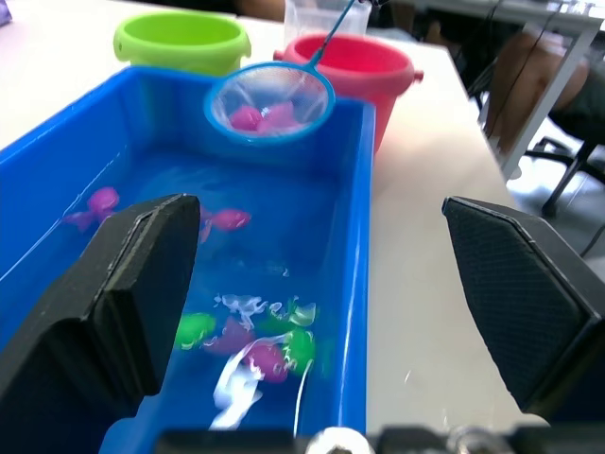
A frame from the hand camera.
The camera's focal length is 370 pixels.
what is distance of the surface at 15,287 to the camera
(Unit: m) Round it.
I'd say 0.20 meters.

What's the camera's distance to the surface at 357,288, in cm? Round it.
Around 15 centimeters.

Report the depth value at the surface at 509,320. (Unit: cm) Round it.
That's 7 centimeters.

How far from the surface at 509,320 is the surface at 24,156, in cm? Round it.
Roughly 23 centimeters.

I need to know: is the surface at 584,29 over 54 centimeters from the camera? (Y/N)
Y

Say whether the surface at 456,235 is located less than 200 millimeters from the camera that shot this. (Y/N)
Y

